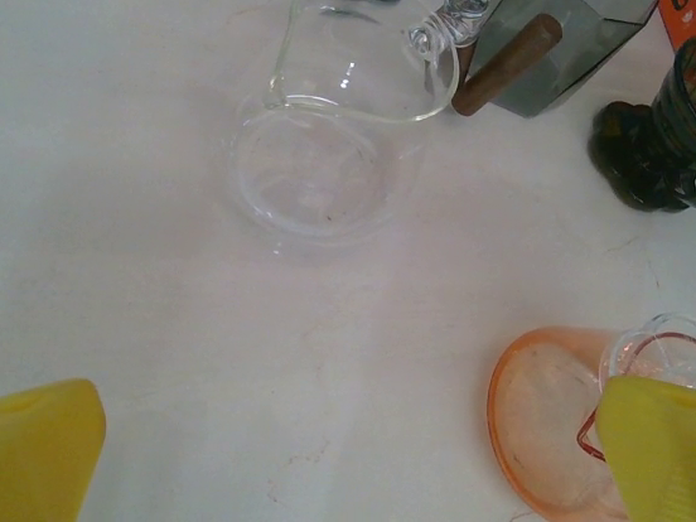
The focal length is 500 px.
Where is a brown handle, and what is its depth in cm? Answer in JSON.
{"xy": [540, 35], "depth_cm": 26.7}
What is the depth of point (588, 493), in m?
0.271
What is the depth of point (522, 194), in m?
0.339
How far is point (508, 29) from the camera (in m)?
0.319
